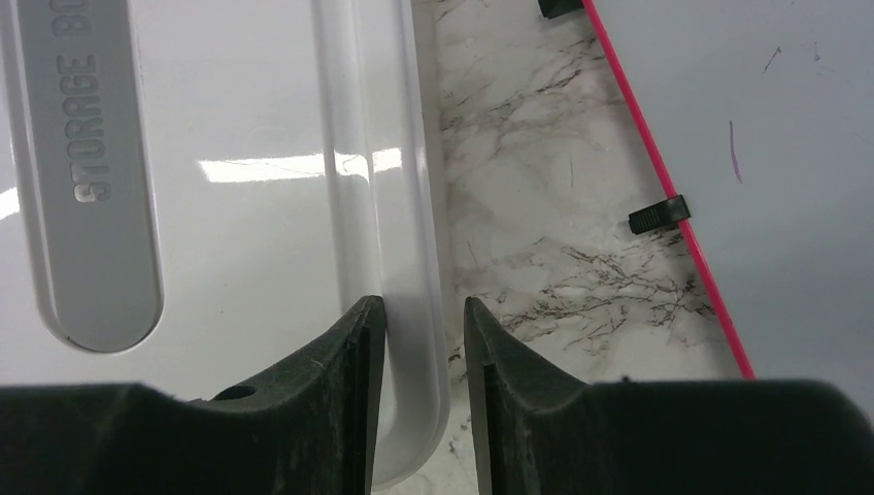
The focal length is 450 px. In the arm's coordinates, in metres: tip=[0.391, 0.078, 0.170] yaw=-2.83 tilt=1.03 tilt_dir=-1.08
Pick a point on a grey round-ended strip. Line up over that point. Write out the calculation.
Grey round-ended strip: pixel (101, 284)
Where the gripper would land: (423, 307)
Error right in the picture ≈ -0.124 m
Error up in the picture ≈ 0.009 m
Picture right, in the arm's axes = (cos(yaw), sin(yaw)) = (cos(-2.83), sin(-2.83)) = (-0.952, -0.307)
Picture up, in the arm's axes = (-sin(yaw), cos(yaw)) = (0.307, -0.952)
Move = error right · picture right + error up · picture up = -0.124 · (-0.952, -0.307) + 0.009 · (0.307, -0.952) = (0.121, 0.029) m
Target = tip + move = (0.391, 0.078) + (0.121, 0.029) = (0.512, 0.107) m
Length of the move = √(0.121² + 0.029²) = 0.124 m
Already lined up (within 0.02 m)? 0.124 ≥ 0.02, so no
